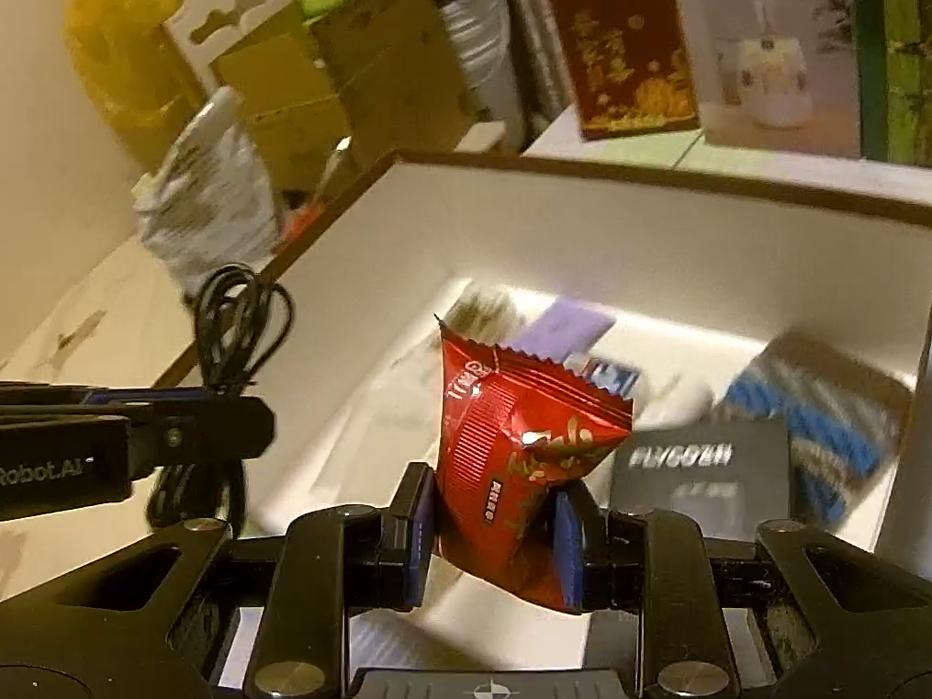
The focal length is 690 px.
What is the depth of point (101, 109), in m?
1.31
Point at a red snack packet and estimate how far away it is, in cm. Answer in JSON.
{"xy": [525, 428], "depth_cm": 12.4}
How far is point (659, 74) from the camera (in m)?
0.54
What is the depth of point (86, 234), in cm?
138.9
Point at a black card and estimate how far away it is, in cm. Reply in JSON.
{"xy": [724, 474], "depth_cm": 26.7}
